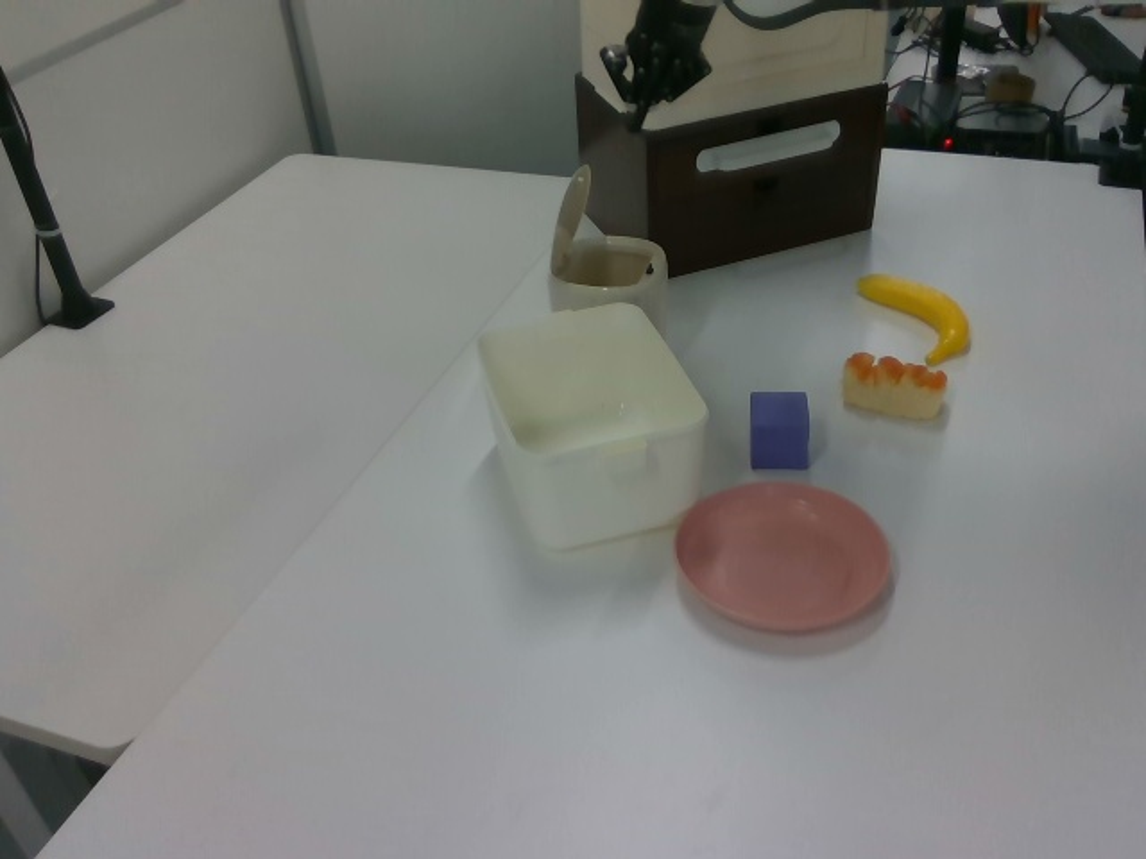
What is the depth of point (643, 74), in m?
1.166
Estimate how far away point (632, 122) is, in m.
1.224
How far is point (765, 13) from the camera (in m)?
0.947
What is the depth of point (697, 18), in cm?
109.3
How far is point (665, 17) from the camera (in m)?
1.093
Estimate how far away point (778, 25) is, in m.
0.963
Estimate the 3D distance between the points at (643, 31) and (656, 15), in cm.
2.6
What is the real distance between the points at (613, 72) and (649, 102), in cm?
6.8
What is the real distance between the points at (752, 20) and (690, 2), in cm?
12.9
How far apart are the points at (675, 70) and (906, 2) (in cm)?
30.8
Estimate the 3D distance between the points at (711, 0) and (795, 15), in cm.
15.1
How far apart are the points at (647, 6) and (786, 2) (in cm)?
21.1
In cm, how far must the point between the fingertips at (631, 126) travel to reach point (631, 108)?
3.4
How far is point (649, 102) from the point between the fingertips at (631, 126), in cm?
4.5
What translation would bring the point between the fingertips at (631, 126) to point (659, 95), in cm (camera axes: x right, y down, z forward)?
2.9, -2.2, -4.3
